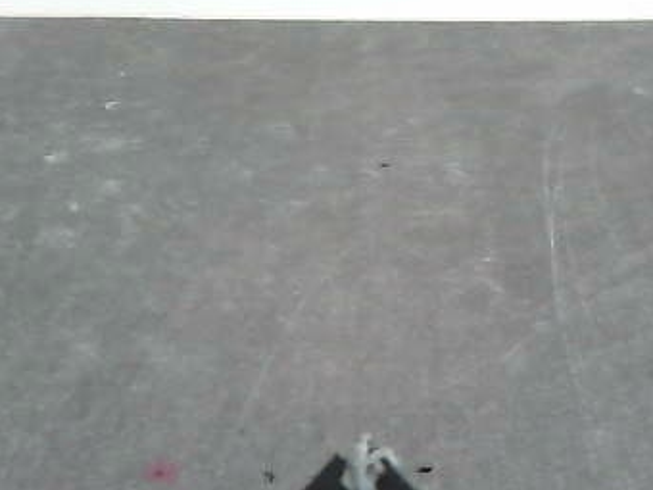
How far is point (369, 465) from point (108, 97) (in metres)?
0.505

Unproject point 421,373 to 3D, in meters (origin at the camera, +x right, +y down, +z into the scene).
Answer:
(0.038, 0.051, 0.339)

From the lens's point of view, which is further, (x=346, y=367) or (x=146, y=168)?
(x=146, y=168)

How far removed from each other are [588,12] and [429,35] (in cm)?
13.9

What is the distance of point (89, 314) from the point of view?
373 millimetres

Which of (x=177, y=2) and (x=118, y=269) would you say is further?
(x=177, y=2)

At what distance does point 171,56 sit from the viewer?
0.661 metres

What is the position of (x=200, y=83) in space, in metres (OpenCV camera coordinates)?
(-0.086, -0.111, 0.613)

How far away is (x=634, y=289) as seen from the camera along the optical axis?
39.2 centimetres

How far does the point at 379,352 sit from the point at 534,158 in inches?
8.46

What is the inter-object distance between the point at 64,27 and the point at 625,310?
1.711ft

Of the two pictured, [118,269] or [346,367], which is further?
[118,269]

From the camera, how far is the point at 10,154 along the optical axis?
0.509 meters

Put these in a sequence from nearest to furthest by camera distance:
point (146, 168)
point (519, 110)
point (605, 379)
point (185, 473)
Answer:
1. point (185, 473)
2. point (605, 379)
3. point (146, 168)
4. point (519, 110)

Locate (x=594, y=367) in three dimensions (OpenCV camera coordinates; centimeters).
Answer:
(10.8, 5.0, 34.2)

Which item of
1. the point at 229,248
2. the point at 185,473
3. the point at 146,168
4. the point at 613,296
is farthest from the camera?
the point at 146,168

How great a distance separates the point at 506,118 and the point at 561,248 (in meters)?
0.168

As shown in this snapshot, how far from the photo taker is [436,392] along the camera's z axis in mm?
330

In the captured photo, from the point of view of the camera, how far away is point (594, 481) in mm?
290

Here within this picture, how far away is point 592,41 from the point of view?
714 millimetres

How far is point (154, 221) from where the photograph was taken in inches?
17.45

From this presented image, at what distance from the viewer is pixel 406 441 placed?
0.306m

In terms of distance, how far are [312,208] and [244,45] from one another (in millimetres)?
271
